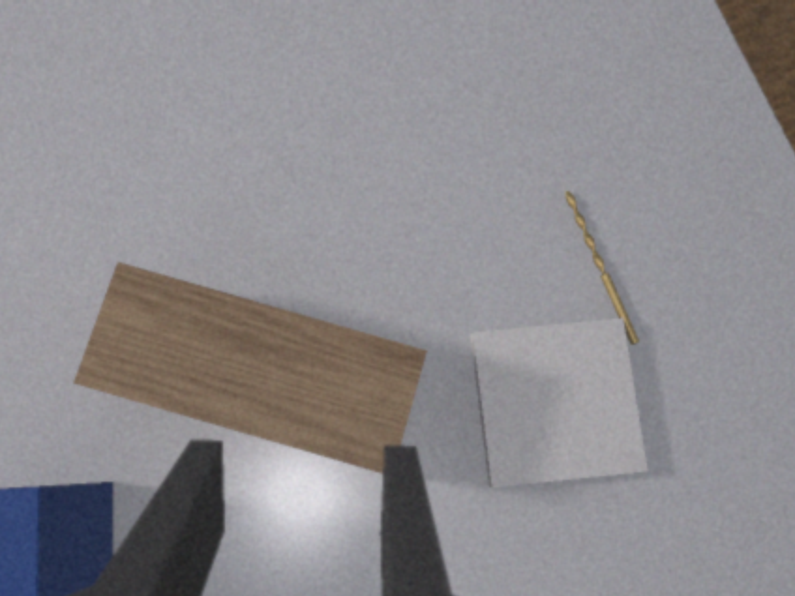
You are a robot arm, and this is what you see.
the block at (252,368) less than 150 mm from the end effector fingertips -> Yep
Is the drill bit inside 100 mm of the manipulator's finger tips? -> Nope
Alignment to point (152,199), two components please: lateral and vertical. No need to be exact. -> 69 mm to the left and 35 mm up
